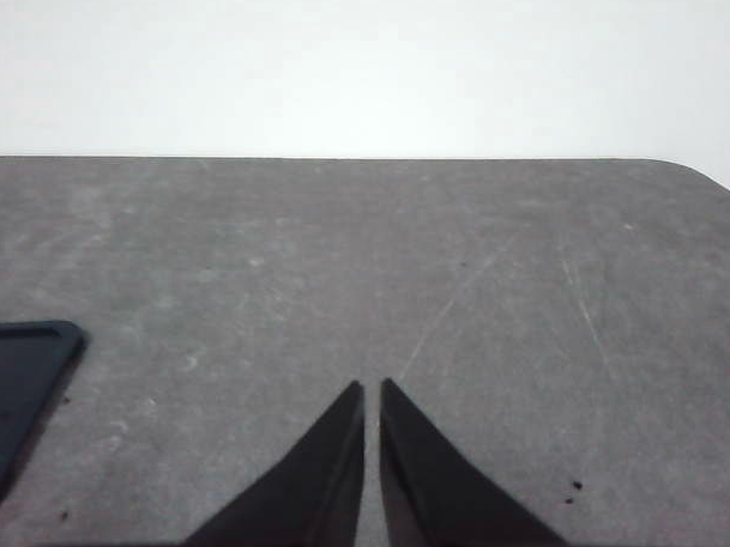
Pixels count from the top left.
Can you tell me whether the tray at column 12, row 380 or point column 695, row 510 is closer to the camera? -> Point column 695, row 510.
Distance between the tray at column 12, row 380 and point column 6, row 190 please
No need to be exact. -> Around 351 mm.
camera to point column 489, row 278 distance pls
No need to be exact. -> Around 481 mm.
